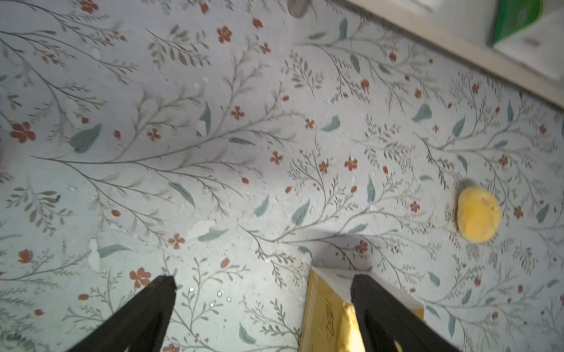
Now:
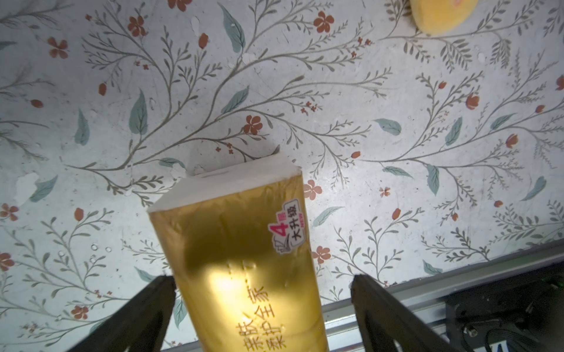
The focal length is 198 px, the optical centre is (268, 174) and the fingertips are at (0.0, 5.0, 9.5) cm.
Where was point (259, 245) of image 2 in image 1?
out of view
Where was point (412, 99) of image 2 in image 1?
[448, 267]
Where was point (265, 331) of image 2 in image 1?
out of view
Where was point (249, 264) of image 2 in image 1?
out of view
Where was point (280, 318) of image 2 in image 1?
out of view
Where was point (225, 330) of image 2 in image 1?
out of view
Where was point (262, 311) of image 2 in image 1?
out of view
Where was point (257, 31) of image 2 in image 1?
[382, 196]
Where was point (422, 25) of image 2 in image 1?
[463, 232]
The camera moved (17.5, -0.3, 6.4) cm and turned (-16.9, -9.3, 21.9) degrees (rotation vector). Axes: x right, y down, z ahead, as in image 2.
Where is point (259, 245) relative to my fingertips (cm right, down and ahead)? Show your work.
In image 1: out of view, so can't triangulate
Depth ≈ 10.0 cm
Right of the camera ≈ -0.5 cm
Down from the camera ≈ 3.4 cm
Offset = (right, down, depth) − fingertips = (-0.5, 3.4, 10.0) − (0.0, 5.0, 9.5) = (-0.5, -1.6, 0.5) cm
Between the fingers? maybe
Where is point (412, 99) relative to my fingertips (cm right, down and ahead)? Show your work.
In image 1: (448, 267)
Lens distortion: small
Corrected for the turn = (448, 267) rotated by (16.9, 9.3, -21.9) degrees = (521, 127)
Shift in x = 521 − 412 = 109 px
Pixels from centre = 521 − 268 = 253 px
Depth = (focal length × move right − pixels from centre × move ahead) / shift = (198 × 17.5 − 253 × 6.4) / 109 = (3465 − 1619.2) / 109 = 1845.8 / 109 = 16.9 cm
Right of the camera ≈ 12.4 cm
Down from the camera ≈ -6.0 cm
Offset = (right, down, depth) − fingertips = (12.4, -6.0, 16.9) − (0.0, 5.0, 9.5) = (12.4, -11.0, 7.4) cm
Between the fingers? no
